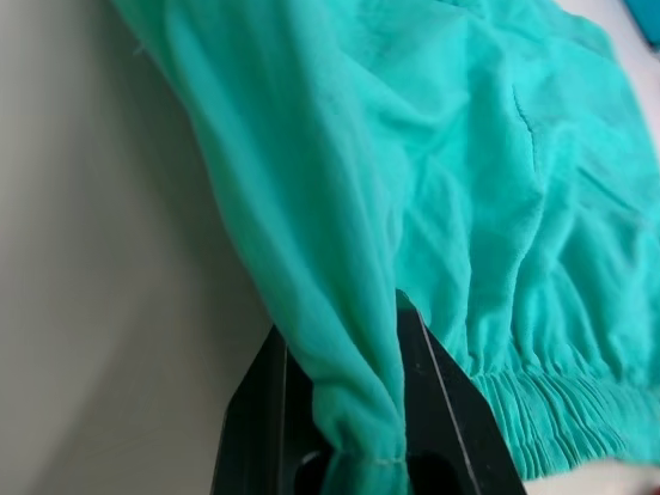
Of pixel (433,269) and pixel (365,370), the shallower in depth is pixel (365,370).
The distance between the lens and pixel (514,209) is 0.139 meters.
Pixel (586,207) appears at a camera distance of 0.184 meters.
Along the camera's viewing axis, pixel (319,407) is 0.060 meters out.
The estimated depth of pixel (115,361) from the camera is 0.082 meters.
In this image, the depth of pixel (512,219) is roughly 0.137 meters.
